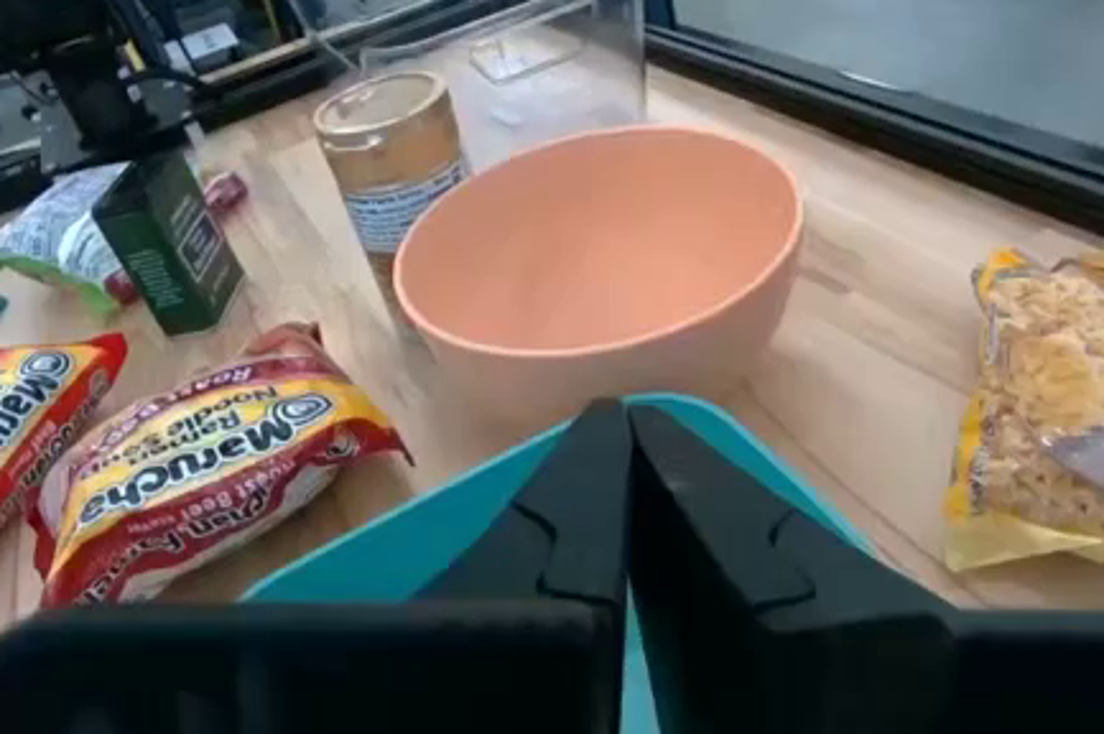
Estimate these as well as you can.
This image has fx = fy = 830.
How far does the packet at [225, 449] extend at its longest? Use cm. about 12.7 cm
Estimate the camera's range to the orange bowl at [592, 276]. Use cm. about 36.9 cm
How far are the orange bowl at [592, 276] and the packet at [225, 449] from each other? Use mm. about 169 mm
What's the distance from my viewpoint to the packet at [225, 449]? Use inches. about 10.9 in
